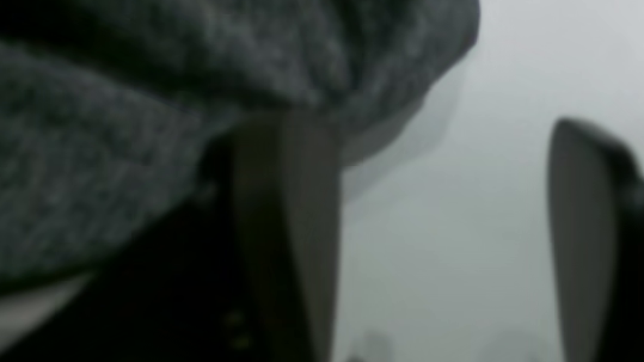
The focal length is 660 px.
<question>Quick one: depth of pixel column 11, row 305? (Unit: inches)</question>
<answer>6.3</answer>
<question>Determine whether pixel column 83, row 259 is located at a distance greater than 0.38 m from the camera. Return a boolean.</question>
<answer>False</answer>
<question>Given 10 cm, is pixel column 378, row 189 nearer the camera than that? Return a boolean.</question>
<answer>False</answer>
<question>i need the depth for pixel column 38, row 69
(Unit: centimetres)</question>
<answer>15.2</answer>
